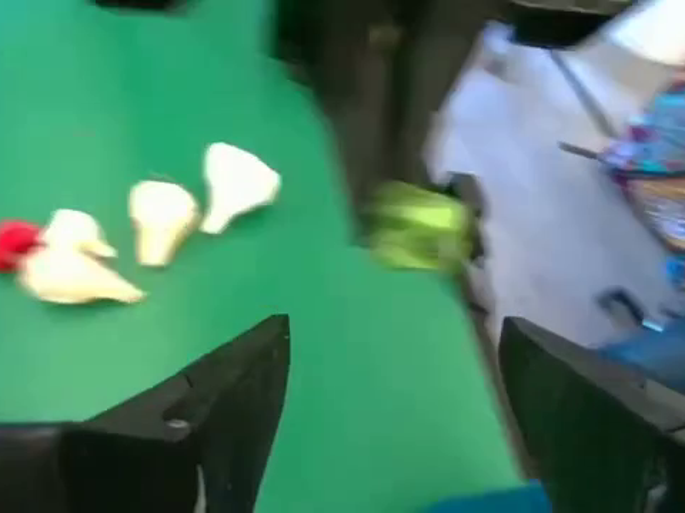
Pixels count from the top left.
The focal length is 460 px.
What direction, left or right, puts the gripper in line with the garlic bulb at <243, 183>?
left
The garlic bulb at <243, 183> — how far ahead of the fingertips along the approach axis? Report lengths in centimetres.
27.5 cm
